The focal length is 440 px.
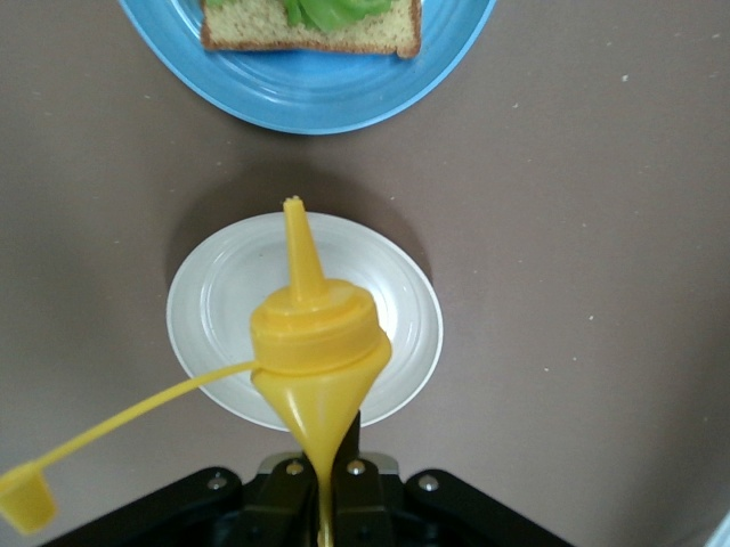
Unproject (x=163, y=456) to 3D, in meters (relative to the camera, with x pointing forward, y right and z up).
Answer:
(0.423, -0.198, -0.175)

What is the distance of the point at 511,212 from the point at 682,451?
0.34m

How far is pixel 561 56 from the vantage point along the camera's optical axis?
24.9cm

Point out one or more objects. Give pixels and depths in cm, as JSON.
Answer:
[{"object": "yellow squeeze bottle", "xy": [314, 343], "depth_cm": 11.8}, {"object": "beige plate", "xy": [218, 309], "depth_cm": 32.9}, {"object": "blue plate", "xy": [309, 96], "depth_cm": 24.6}]

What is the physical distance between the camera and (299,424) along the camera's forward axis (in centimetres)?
12.1

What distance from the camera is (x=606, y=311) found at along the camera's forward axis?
343 millimetres

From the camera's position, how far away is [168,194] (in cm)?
28.6

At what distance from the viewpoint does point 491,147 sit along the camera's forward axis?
0.28m

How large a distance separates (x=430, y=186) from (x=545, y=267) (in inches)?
4.27

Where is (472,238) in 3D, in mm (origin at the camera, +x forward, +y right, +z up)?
(308, 73, 26)

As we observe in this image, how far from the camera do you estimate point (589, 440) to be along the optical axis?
42.3 cm

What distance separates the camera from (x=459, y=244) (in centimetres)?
31.0

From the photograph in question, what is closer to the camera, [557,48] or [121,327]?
[557,48]

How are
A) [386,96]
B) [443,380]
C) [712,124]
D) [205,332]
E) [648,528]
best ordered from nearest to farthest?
[386,96] < [712,124] < [205,332] < [443,380] < [648,528]

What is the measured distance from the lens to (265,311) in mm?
126

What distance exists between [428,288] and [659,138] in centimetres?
17.3

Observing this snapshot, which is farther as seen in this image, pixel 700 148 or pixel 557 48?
pixel 700 148

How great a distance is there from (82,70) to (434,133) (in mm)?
206
